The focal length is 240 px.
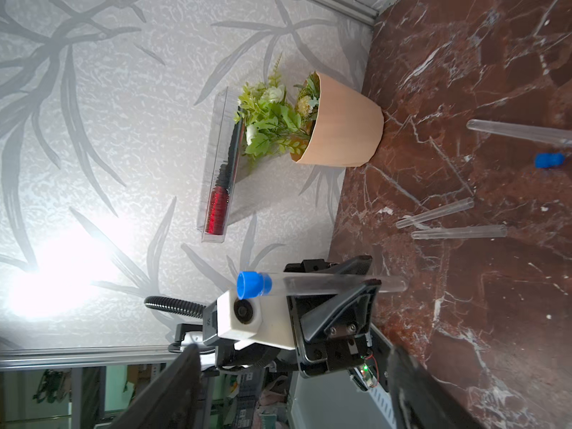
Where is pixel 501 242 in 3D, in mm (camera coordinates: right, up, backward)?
(288, -35, -315)

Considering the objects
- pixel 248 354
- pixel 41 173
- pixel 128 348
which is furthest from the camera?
pixel 128 348

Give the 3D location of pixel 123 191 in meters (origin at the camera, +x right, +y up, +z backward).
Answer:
(-0.424, 0.056, -0.644)

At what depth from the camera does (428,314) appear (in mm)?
404

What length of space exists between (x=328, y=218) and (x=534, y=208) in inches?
21.89

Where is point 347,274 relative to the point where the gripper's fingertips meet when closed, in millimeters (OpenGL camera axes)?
(47, 6, -99)

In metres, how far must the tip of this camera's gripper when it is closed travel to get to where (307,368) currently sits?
0.14

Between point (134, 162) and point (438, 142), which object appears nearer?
point (438, 142)

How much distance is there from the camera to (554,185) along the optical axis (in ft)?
0.88

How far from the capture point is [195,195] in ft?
2.27

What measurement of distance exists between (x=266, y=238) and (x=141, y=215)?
1.156ft

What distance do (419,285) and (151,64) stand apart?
2.496ft

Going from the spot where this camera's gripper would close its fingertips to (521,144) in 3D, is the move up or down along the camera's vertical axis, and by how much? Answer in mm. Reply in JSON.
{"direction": "up", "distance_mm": 136}

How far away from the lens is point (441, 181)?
0.41 m

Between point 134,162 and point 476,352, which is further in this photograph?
point 134,162

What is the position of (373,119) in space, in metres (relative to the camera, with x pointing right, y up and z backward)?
(0.203, 0.204, -0.555)

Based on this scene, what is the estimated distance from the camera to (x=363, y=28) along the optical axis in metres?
0.72

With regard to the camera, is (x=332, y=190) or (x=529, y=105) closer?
(x=529, y=105)

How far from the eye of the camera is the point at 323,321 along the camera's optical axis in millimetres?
196

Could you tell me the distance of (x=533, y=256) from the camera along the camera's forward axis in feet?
0.92

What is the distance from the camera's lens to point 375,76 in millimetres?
632

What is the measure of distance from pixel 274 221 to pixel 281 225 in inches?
1.05

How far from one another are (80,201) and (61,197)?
0.04 metres

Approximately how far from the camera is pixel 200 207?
69.7 cm

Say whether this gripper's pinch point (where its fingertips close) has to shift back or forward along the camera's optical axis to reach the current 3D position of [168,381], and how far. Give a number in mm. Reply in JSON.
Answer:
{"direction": "back", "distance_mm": 20}

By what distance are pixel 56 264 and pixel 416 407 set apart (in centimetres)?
84.7

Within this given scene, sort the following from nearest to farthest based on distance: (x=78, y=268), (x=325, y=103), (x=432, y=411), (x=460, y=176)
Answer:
(x=432, y=411), (x=460, y=176), (x=325, y=103), (x=78, y=268)
